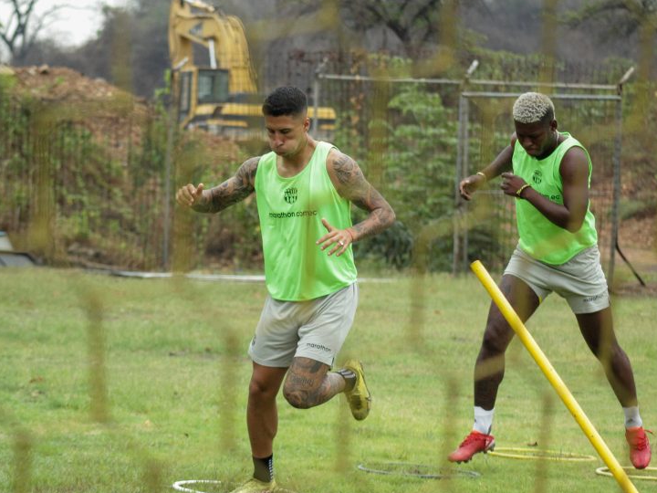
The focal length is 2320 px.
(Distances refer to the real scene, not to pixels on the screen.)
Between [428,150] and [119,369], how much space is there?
12865mm

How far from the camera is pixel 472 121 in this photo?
2925 centimetres

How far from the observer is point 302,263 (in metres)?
8.69

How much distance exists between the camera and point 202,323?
19.5 metres

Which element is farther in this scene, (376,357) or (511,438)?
(376,357)

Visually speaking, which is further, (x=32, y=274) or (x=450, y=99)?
(x=450, y=99)

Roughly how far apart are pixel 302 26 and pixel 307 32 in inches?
2.0

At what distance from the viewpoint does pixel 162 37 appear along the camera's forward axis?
13892 mm

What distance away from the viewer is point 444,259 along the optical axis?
94.1ft

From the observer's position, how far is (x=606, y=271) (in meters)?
24.6

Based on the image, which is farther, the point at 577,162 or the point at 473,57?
the point at 473,57

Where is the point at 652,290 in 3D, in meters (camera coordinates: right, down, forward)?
(3.10, 0.42, 22.18)

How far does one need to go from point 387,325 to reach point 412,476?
977 centimetres

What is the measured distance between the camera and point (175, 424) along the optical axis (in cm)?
1180

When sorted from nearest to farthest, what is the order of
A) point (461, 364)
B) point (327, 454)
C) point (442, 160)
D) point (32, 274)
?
point (327, 454), point (461, 364), point (32, 274), point (442, 160)

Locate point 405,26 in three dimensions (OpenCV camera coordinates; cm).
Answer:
(45, -129, 1363)

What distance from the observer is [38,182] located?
15463mm

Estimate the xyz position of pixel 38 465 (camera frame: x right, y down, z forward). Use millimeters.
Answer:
(-1193, 900, 9563)

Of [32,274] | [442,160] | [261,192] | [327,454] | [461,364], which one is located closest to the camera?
[261,192]

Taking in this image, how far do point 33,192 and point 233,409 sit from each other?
17.0 feet

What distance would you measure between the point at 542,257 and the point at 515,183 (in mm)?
1010

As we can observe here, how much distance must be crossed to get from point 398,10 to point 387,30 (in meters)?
0.31

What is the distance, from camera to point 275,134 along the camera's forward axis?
8524 millimetres
